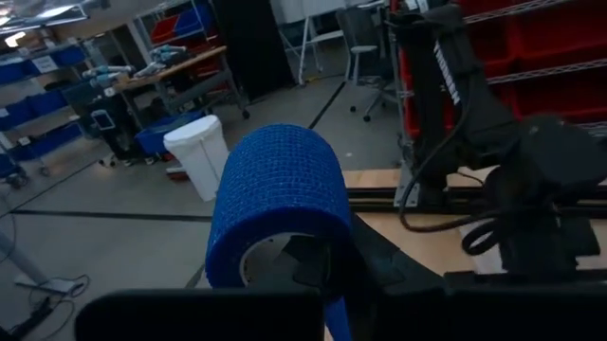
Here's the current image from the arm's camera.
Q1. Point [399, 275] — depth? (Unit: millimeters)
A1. 62 mm.

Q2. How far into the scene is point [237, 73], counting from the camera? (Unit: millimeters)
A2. 4794 mm.

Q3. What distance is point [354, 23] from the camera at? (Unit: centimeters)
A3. 295.8 cm.

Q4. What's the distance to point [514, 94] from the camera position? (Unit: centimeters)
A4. 171.1 cm.

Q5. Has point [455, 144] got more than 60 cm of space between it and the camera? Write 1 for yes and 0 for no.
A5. 0

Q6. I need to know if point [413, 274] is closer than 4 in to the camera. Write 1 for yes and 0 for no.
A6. 1

